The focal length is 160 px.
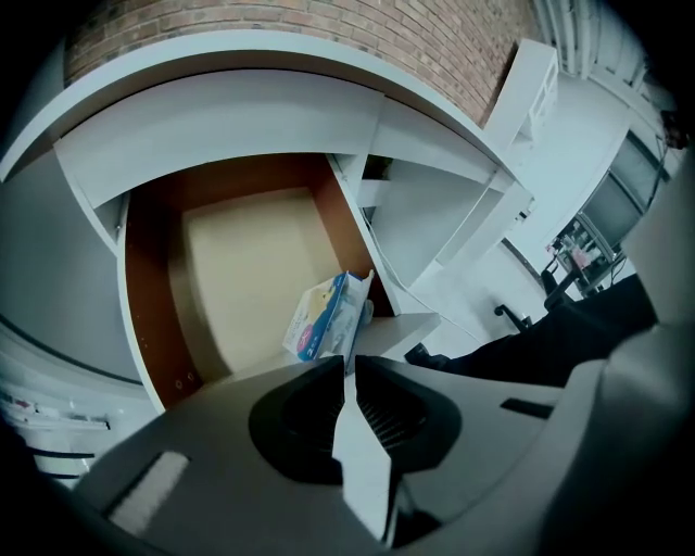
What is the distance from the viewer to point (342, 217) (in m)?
0.23

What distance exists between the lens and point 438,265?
40.07 inches

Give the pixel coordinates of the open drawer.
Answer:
[147, 292]

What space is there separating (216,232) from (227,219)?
0.094ft

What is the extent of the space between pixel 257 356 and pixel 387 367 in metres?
0.21

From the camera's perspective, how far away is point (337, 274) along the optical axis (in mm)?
283

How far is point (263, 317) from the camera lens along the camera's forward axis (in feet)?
0.74

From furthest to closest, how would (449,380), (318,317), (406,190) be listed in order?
(406,190) → (318,317) → (449,380)

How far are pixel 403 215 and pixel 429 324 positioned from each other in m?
0.72

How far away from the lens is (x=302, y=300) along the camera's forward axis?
0.24 meters

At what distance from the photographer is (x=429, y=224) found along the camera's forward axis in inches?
25.76

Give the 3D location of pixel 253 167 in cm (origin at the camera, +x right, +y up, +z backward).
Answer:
(-15.3, 17.3, -21.1)

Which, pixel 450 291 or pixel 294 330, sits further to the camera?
pixel 450 291

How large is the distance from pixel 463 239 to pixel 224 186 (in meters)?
1.04

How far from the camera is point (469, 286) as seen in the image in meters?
1.07

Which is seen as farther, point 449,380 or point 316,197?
point 316,197

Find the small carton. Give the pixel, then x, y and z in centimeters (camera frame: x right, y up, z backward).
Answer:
[323,316], at (-2.6, -3.9, -15.4)

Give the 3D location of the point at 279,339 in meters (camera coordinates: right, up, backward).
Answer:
(-0.107, -0.096, -0.229)

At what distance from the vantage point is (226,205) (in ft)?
0.76
